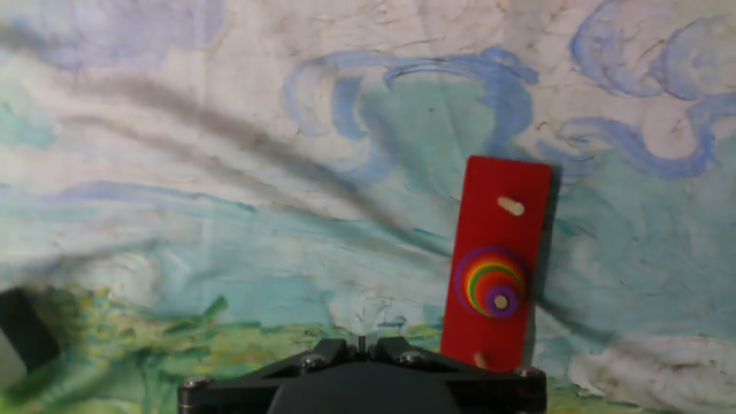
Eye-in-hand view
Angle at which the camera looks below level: 80°
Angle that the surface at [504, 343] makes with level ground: 5°
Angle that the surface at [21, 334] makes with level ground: 85°
